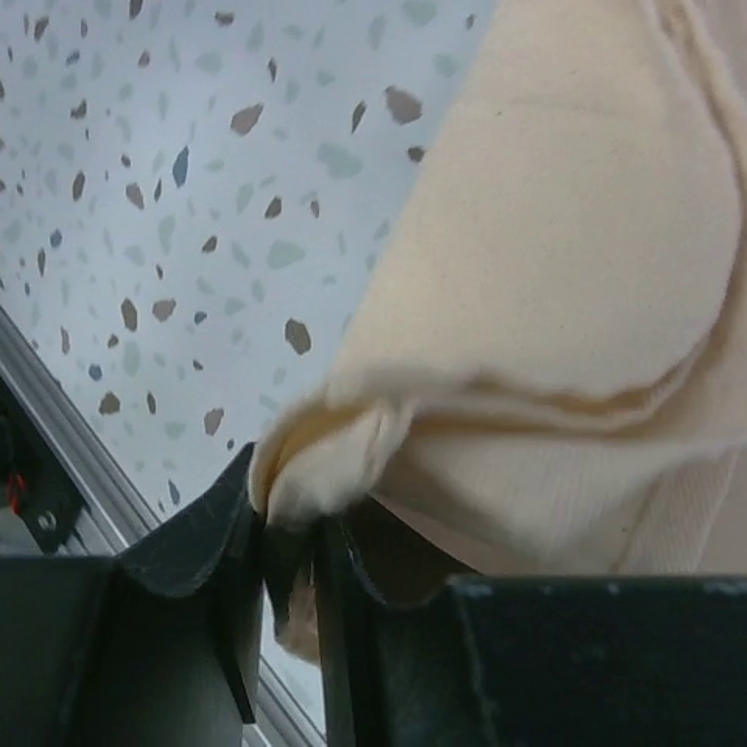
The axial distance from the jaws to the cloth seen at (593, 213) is 2 in.
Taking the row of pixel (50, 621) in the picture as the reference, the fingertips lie above it.
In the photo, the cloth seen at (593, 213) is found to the right of the gripper.
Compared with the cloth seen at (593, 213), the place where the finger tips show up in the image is lower.
